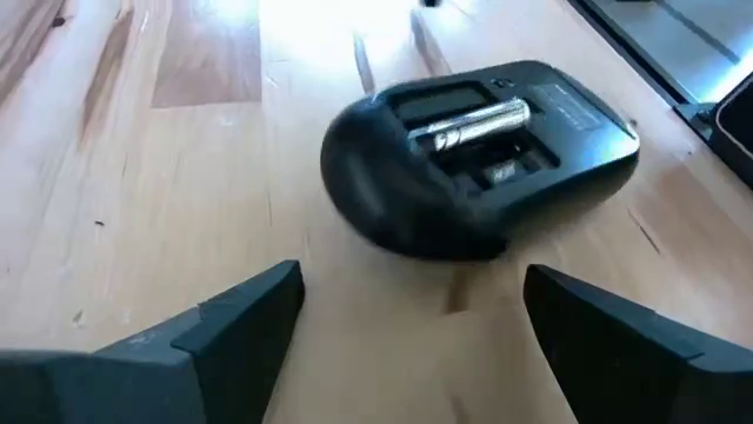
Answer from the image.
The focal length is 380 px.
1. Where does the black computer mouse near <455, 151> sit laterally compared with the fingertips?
0.010 m right
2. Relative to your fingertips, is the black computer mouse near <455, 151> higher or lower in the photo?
Higher
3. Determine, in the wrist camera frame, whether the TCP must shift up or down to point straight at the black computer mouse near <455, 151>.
Up
